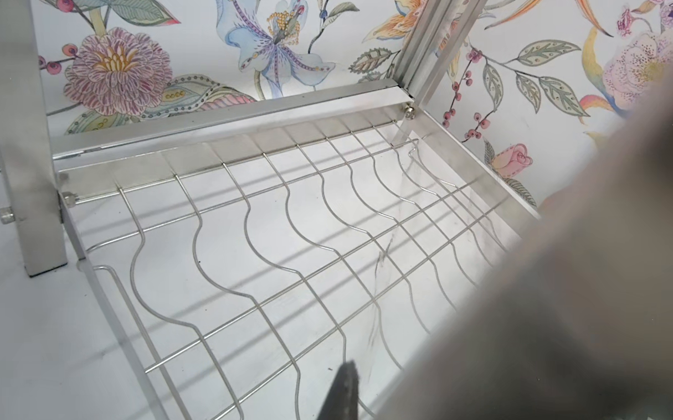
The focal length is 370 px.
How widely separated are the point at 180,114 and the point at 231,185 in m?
0.133

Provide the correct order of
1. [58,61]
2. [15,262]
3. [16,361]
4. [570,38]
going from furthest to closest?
[570,38]
[58,61]
[15,262]
[16,361]

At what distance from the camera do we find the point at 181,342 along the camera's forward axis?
0.275m

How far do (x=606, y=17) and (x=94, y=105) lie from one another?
2.048 ft

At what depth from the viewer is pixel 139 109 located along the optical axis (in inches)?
16.18

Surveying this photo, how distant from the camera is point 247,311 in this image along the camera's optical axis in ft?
0.977

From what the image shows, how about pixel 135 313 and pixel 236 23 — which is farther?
pixel 236 23

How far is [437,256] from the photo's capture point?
395 mm

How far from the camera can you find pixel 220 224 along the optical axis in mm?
339

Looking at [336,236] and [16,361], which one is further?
[336,236]

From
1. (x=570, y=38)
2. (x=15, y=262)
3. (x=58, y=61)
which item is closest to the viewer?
(x=15, y=262)

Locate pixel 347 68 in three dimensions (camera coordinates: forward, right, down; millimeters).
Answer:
(597, 21, -219)

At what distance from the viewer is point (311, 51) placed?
52.8 centimetres

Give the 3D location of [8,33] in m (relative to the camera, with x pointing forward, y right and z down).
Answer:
(0.158, -0.124, -0.065)

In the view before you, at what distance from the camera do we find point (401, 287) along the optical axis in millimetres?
356

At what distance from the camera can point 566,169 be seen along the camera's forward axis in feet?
1.818

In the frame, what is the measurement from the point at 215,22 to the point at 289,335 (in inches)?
12.24

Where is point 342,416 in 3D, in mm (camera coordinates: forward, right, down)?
(78, 2, 38)

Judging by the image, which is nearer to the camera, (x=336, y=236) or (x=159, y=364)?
(x=159, y=364)

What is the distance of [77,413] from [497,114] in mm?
612

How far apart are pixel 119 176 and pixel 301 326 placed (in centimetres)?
19.1

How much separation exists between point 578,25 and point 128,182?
0.585m

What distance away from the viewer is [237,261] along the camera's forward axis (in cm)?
32.1
